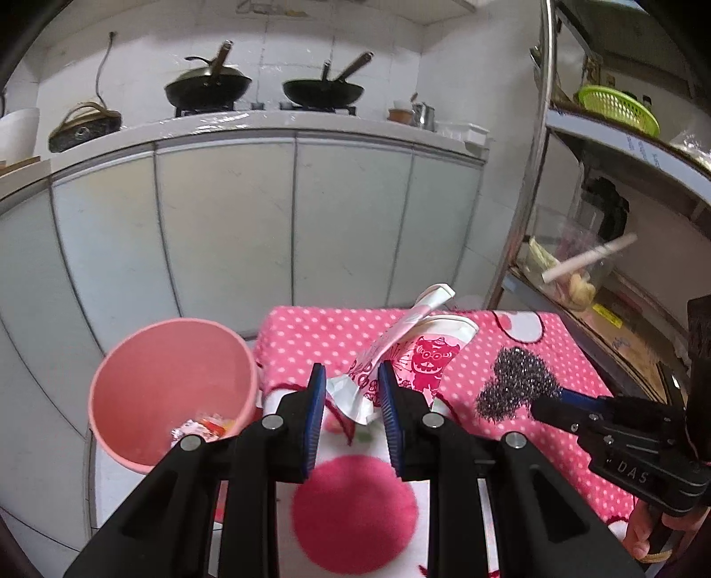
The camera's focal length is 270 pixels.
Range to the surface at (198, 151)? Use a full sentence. Relative to the camera, the surface at (198, 151) sits at a depth of 54.8 cm.
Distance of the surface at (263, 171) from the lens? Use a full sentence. By my estimate, the surface at (263, 171) is 66.3 cm from the camera.
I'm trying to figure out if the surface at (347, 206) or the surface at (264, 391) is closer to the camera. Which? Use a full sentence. Weighing the surface at (347, 206) against the surface at (264, 391) for camera distance, the nearer is the surface at (264, 391).
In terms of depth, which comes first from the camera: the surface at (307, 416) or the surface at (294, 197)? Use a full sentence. Depth-wise, of the surface at (307, 416) and the surface at (294, 197), the nearer is the surface at (307, 416).
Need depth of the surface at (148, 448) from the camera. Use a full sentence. Measured from the camera, the surface at (148, 448) is 27.7 cm away.
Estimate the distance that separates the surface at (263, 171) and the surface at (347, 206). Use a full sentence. The vector from the surface at (263, 171) to the surface at (347, 206) has a length of 28.9 cm.
